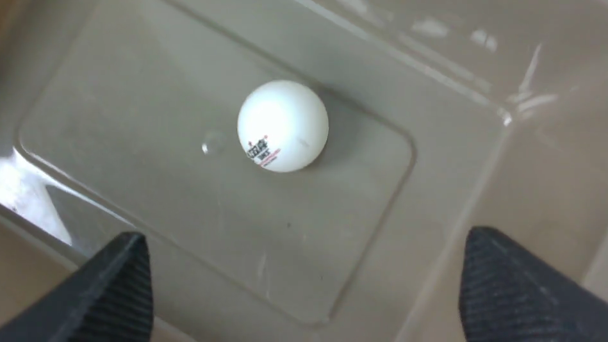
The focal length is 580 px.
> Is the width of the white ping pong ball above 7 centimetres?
no
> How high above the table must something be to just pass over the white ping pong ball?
It reaches 3.8 centimetres.
